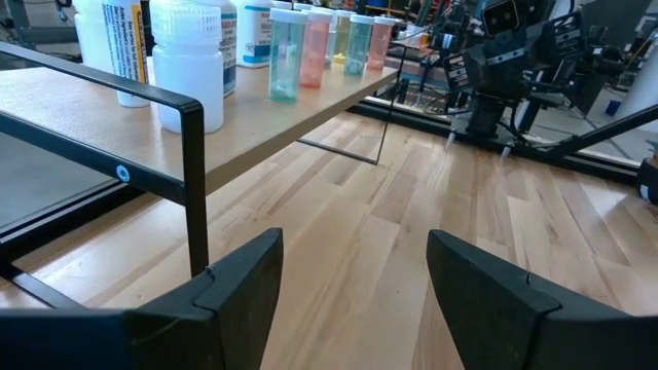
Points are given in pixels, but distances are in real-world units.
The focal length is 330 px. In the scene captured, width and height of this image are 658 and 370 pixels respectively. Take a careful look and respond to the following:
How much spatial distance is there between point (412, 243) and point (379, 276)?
72 millimetres

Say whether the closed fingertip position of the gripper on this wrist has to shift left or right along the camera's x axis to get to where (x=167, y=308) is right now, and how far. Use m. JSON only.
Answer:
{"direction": "left", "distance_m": 0.039}

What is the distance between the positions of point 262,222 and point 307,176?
125mm

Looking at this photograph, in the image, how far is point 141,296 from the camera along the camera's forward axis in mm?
257

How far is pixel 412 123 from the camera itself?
0.718 m

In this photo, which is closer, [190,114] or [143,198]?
[190,114]

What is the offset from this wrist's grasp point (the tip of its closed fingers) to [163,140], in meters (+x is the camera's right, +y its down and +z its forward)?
(-0.096, -0.043, 0.061)

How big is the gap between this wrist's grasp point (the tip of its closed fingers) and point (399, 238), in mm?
271

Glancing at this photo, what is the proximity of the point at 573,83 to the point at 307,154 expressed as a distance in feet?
1.371

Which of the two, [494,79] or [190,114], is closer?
[190,114]

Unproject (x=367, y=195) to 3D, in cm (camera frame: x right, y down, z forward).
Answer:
(4.8, 1.1, 44.2)

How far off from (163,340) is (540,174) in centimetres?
68.4

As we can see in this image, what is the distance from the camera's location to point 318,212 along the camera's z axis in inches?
15.41

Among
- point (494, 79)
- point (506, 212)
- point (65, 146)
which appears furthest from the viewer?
point (494, 79)

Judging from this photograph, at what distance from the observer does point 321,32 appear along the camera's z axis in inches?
10.90

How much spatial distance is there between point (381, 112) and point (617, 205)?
449mm

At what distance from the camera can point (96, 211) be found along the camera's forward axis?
335 mm

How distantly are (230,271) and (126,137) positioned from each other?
5.21 inches

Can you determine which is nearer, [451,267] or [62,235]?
[451,267]

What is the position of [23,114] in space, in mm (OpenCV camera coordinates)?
(-161, -38, 172)

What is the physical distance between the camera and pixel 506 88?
61.6cm

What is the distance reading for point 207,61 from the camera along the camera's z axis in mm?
160

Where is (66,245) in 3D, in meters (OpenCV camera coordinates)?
(-0.232, 0.050, 0.289)

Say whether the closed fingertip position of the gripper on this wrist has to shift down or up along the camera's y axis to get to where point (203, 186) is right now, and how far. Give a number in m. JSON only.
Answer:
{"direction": "up", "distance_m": 0.020}

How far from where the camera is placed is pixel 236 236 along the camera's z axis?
0.332 metres

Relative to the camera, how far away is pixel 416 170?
0.534 m

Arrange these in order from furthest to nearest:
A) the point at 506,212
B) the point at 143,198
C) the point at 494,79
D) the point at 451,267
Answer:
1. the point at 494,79
2. the point at 506,212
3. the point at 143,198
4. the point at 451,267
